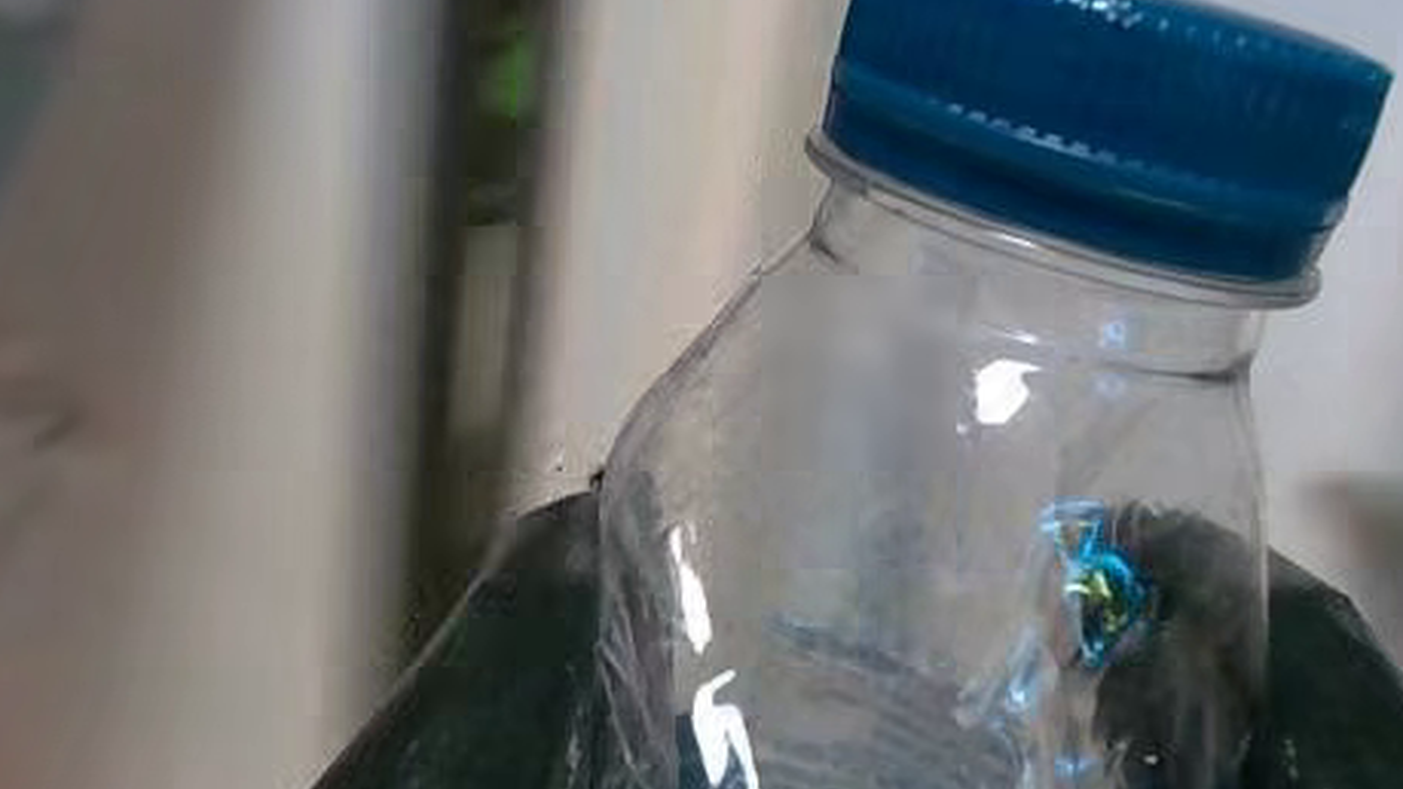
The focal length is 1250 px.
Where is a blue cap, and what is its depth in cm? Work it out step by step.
Location: (1138, 123)
Opposite edges: (840, 38), (1348, 184)
Size in pixels = √((1348 − 840)² + (184 − 38)²) = 529 px
Actual size ≈ 2.9 cm
Depth = focal length × actual size ÷ size in pixels = 1250 × 2.9 ÷ 529 = 6.9 cm
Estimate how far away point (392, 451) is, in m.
0.24
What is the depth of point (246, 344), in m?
0.25
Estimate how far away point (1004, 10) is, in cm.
6.4
